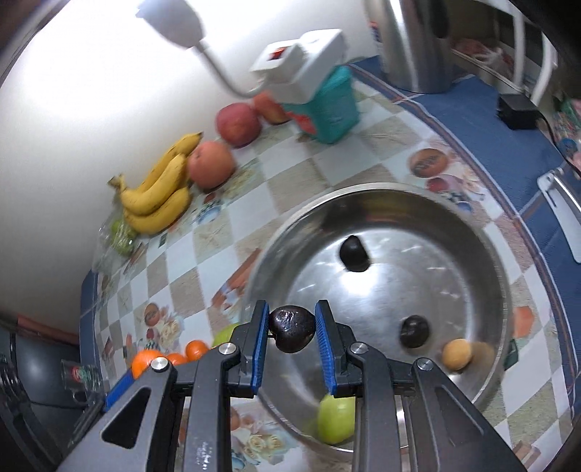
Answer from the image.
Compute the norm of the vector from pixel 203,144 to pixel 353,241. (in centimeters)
I get 25.4 cm.

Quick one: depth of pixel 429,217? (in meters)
0.166 m from the camera.

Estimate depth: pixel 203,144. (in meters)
It's 0.284 m away.

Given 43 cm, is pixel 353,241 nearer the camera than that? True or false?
true

